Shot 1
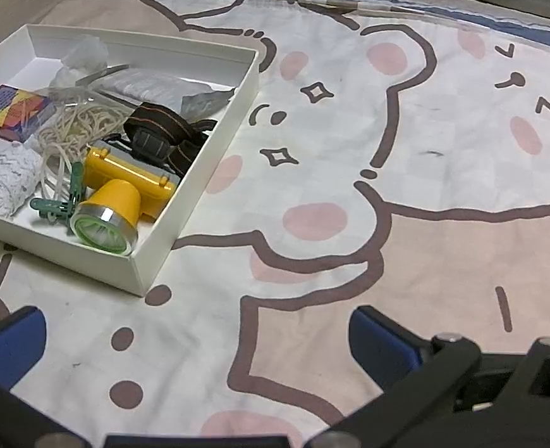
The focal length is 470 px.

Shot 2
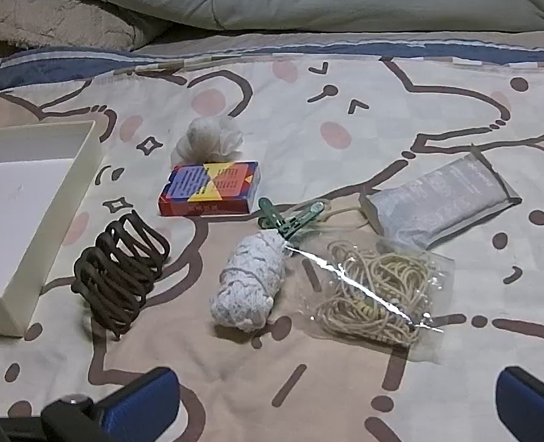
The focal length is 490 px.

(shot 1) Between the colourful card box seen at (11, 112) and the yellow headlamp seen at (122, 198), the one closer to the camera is the yellow headlamp.
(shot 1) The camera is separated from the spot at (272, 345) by 29.8 cm.
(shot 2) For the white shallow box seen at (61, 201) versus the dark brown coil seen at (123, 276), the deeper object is the white shallow box.
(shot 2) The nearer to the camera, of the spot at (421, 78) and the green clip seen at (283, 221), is the green clip seen at (283, 221).
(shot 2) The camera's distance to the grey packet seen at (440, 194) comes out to 42.1 cm.
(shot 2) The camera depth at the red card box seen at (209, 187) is 47.6 cm.
